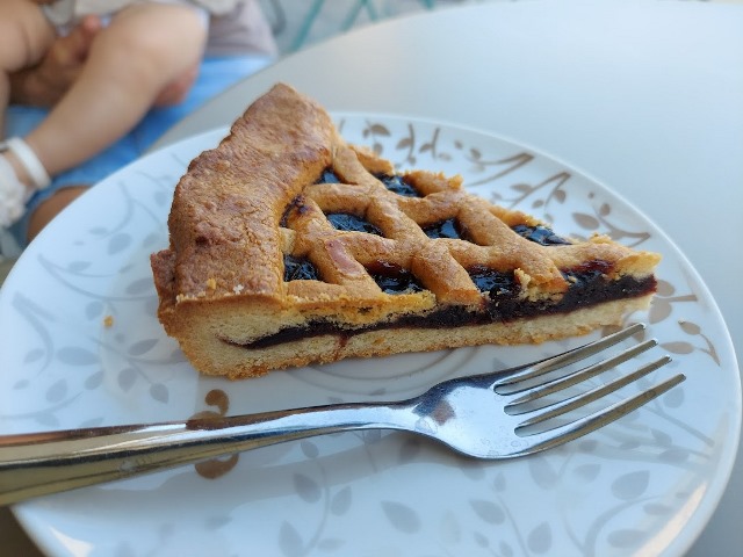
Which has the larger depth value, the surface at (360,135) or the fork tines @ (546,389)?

the surface at (360,135)

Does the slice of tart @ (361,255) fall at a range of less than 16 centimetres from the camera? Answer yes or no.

no

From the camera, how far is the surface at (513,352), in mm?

240 millimetres

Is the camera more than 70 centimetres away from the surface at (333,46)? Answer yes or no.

no

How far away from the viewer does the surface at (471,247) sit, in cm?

24.1 centimetres

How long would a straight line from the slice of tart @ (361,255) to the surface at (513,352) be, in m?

0.044 metres

